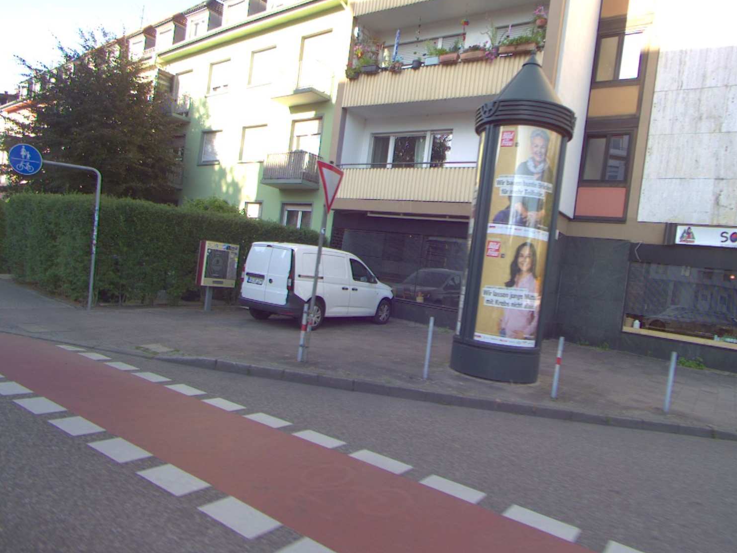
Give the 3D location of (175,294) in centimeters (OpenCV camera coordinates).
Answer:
(-482, 45, 1277)

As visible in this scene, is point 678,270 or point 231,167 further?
point 231,167

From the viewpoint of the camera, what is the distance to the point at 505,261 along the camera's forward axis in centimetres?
778

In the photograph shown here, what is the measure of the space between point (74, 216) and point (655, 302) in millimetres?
14391

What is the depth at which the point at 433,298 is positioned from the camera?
56.1 feet

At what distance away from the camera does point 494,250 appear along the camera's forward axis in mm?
7883

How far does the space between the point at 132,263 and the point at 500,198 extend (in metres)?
8.68

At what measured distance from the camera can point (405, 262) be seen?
16.8 m

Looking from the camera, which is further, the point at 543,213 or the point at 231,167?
the point at 231,167

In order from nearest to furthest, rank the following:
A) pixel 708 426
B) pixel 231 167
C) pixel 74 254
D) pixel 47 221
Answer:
pixel 708 426 < pixel 74 254 < pixel 47 221 < pixel 231 167

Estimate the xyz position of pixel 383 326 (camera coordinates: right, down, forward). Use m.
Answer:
(0.43, 1.28, 13.15)

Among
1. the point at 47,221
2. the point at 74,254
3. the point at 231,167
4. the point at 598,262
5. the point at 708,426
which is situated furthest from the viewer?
the point at 231,167

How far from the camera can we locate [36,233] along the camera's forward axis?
43.5 feet

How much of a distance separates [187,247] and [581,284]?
1084cm

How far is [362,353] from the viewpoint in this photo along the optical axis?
9.03 metres

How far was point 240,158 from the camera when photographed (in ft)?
68.0

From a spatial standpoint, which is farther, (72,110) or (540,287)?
(72,110)

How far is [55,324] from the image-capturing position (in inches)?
367

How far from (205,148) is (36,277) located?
10854mm

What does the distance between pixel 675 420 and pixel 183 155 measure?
22455 millimetres

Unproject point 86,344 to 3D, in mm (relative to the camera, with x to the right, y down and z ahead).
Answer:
(-4345, 1014, 7988)

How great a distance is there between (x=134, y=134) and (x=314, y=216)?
9492 millimetres

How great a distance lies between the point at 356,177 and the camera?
15.2 m
